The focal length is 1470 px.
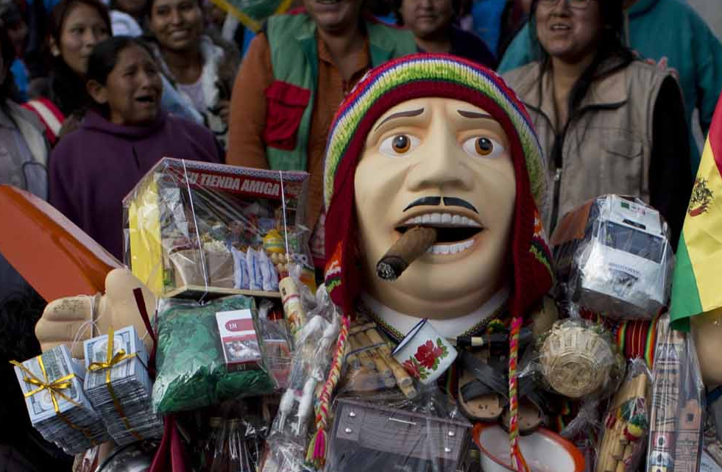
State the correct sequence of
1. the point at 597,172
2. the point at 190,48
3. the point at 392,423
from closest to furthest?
the point at 392,423 < the point at 597,172 < the point at 190,48

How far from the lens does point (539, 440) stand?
119 inches

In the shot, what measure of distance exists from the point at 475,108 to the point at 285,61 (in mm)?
2019

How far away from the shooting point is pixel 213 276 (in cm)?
328

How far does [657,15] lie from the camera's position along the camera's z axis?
17.6 feet

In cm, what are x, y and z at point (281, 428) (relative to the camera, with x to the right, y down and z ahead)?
(-17, 40, 307)

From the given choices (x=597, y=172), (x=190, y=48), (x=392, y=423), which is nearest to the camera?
(x=392, y=423)

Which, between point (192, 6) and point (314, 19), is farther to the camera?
point (192, 6)

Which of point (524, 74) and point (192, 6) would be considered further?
point (192, 6)

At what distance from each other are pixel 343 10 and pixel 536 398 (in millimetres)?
2328

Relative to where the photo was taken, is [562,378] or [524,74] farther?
[524,74]

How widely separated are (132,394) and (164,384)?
115 mm

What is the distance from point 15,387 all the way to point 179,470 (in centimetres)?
73

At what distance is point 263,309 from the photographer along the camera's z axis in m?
3.31

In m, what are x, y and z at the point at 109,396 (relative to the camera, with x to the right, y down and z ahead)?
(-0.53, 0.34, 3.07)

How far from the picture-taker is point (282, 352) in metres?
3.18

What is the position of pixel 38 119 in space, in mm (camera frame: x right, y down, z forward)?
(-1221, -442, 5537)

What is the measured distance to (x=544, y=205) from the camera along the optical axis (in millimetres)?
4011

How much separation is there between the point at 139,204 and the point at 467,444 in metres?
0.99

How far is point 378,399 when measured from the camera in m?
3.06

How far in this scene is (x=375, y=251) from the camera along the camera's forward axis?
10.3 feet

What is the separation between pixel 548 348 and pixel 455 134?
50 centimetres

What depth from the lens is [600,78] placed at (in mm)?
4365
